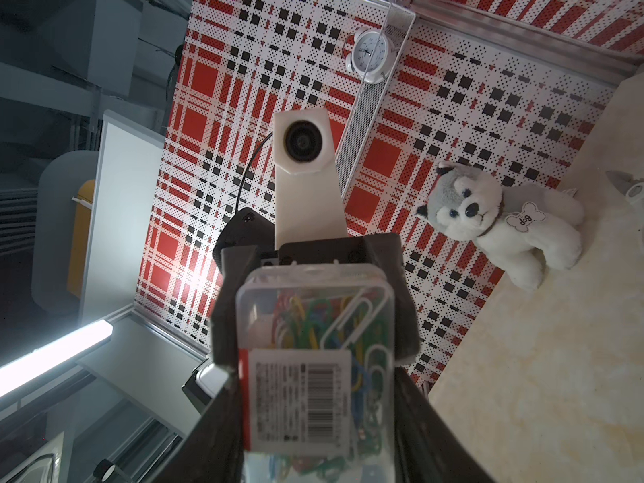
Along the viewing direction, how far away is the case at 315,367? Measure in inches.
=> 3
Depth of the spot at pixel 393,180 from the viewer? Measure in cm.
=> 66
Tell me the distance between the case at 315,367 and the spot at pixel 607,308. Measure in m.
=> 0.43
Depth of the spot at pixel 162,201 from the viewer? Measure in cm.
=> 85
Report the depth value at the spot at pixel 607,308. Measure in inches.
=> 13
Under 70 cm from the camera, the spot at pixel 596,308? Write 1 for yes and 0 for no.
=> 1
